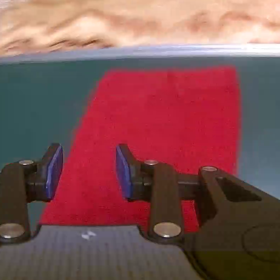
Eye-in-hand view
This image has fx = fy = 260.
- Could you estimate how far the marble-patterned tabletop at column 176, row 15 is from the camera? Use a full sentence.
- In camera coordinates, the marble-patterned tabletop at column 176, row 15 has a depth of 0.380 meters.
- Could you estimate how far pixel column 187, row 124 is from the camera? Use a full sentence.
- In camera coordinates, pixel column 187, row 124 has a depth of 0.253 meters.
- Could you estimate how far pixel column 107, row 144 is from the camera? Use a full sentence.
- In camera coordinates, pixel column 107, row 144 has a depth of 0.264 meters.
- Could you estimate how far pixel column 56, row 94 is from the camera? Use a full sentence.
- In camera coordinates, pixel column 56, row 94 has a depth of 0.329 meters.
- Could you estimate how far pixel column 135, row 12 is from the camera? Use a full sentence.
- In camera coordinates, pixel column 135, row 12 has a depth of 0.418 meters.
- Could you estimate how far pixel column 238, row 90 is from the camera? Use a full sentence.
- In camera coordinates, pixel column 238, row 90 has a depth of 0.256 meters.
